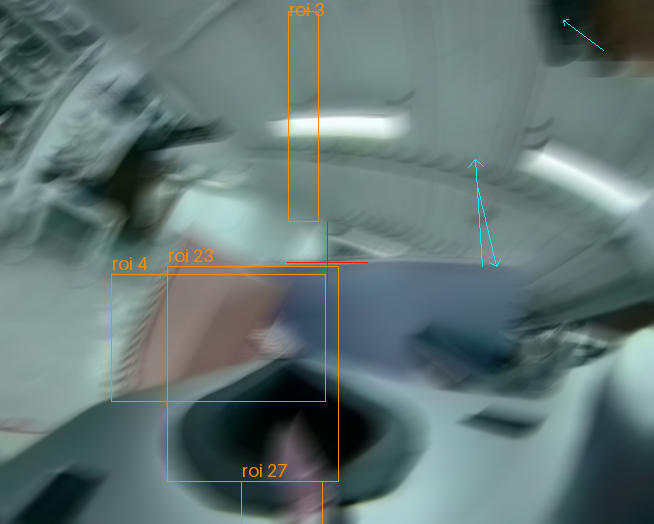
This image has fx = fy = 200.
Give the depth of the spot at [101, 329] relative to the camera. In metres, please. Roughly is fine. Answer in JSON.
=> {"result_m": 1.1}
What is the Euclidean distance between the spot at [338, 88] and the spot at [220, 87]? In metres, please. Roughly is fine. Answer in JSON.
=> {"result_m": 1.7}
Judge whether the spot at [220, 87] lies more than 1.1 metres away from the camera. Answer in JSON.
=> {"result": true}
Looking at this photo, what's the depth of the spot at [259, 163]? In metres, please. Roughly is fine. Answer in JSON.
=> {"result_m": 3.3}
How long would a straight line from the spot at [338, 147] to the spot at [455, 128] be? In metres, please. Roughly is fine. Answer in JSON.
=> {"result_m": 1.4}
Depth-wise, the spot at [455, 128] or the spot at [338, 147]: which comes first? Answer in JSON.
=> {"result": "spot at [455, 128]"}
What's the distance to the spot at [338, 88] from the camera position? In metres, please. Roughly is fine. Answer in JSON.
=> {"result_m": 1.6}
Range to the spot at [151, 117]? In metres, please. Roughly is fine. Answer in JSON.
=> {"result_m": 5.2}
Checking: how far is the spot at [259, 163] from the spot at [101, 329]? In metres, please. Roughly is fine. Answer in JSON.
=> {"result_m": 3.4}
